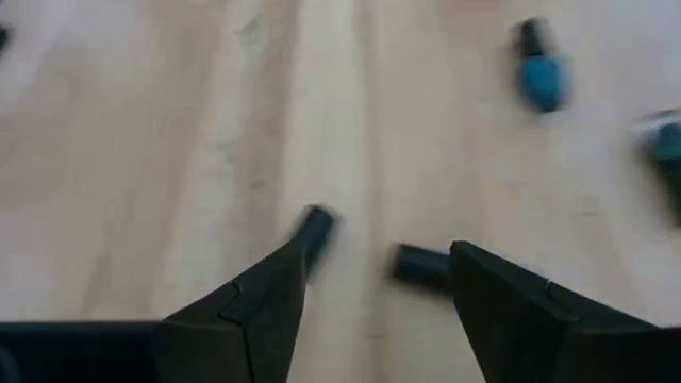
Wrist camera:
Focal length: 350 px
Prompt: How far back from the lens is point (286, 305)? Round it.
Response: Around 3 in.

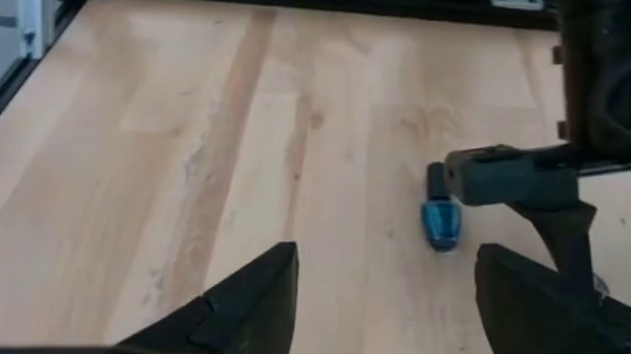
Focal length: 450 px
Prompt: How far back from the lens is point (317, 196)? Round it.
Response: Around 12 in.

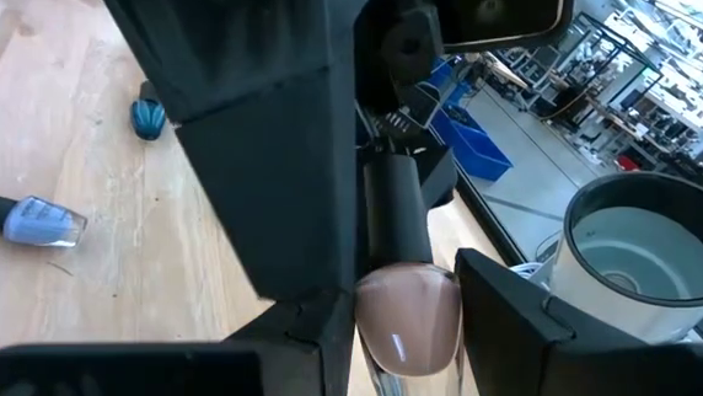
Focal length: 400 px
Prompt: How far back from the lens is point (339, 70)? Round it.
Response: Around 3 in.

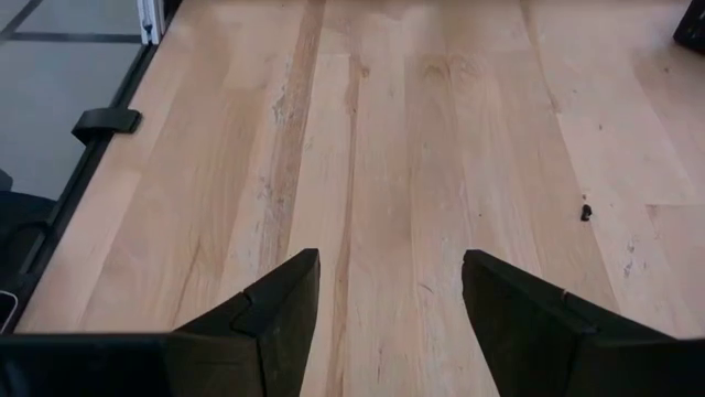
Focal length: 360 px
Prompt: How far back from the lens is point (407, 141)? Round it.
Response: Around 13 in.

